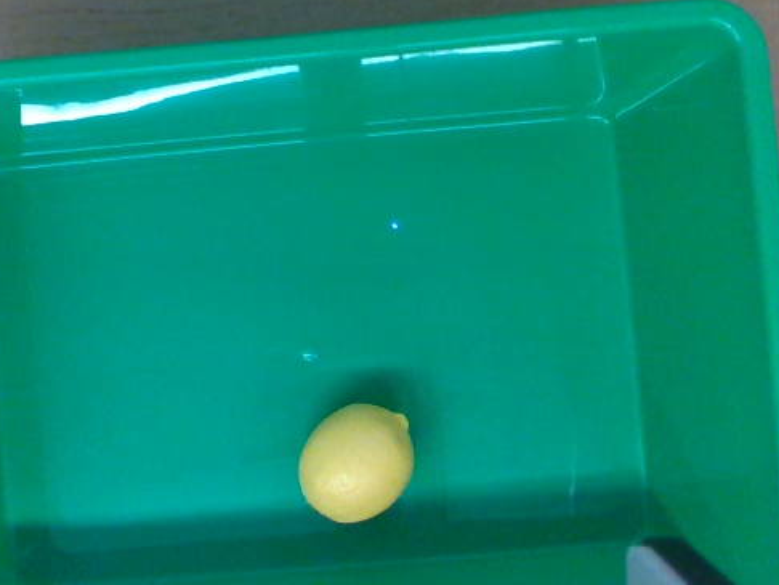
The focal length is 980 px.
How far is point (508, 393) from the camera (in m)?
0.53
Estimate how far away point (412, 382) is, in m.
0.53
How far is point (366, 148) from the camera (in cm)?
52.7
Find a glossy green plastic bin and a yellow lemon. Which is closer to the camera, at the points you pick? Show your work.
Glossy green plastic bin: pixel (100, 279), depth: about 53.4 cm
Yellow lemon: pixel (359, 455), depth: about 47.7 cm
Comparison: 47.7 < 53.4
Closer to the camera: yellow lemon
